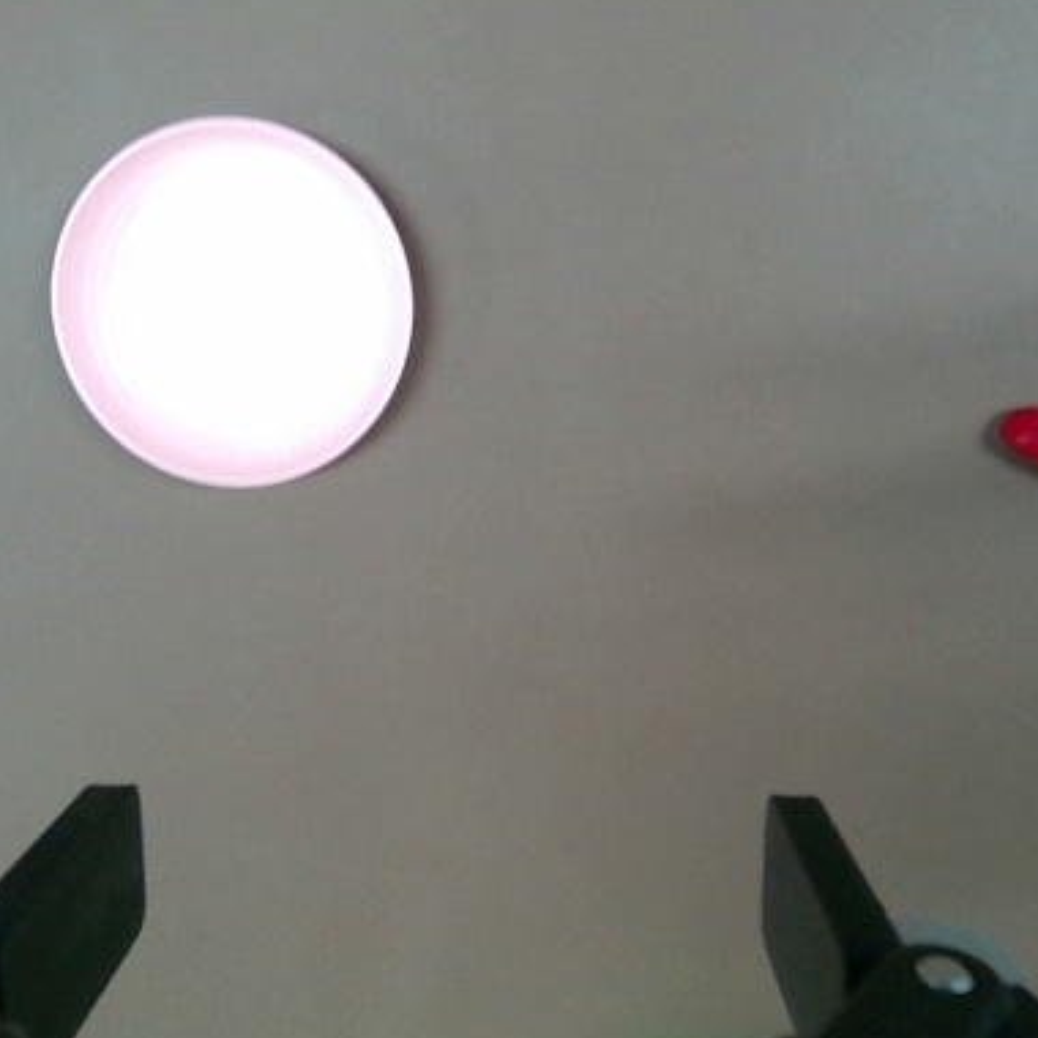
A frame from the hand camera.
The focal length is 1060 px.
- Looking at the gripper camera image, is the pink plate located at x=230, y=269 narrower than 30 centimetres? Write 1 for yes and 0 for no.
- 1
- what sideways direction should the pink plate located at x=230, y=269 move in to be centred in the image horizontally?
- Right
